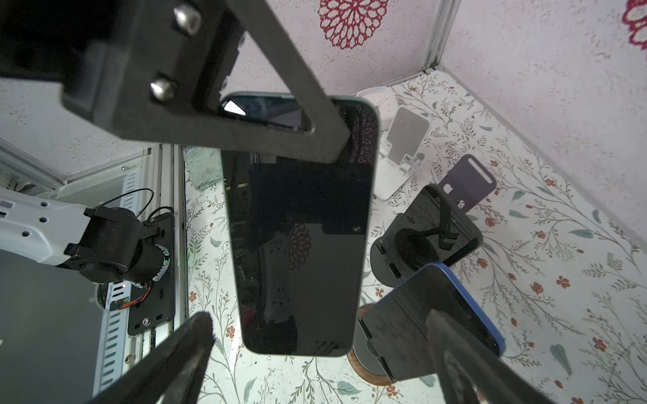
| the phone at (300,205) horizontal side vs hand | Left |
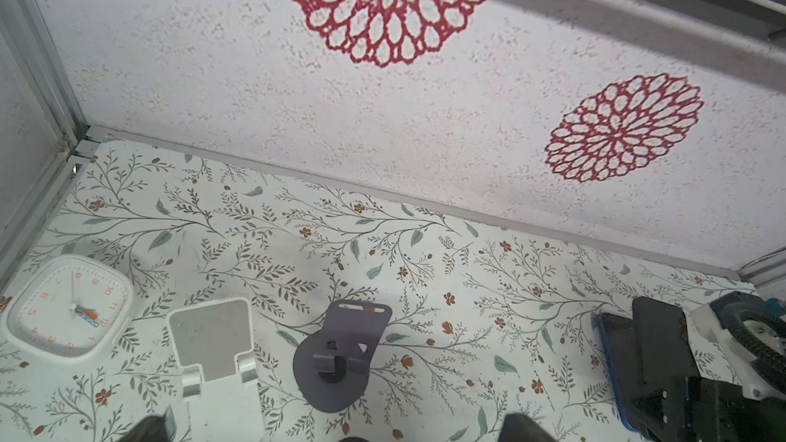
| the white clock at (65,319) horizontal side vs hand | Left |
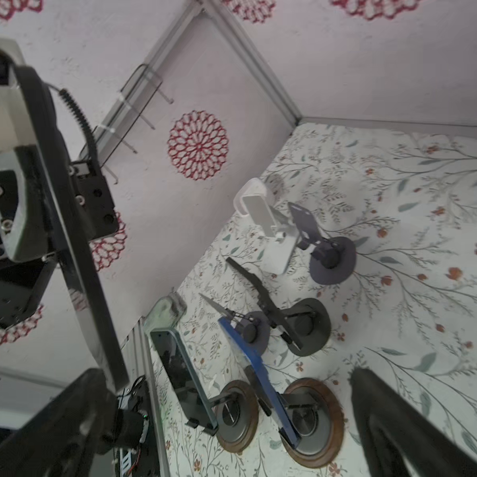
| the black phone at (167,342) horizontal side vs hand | Left |
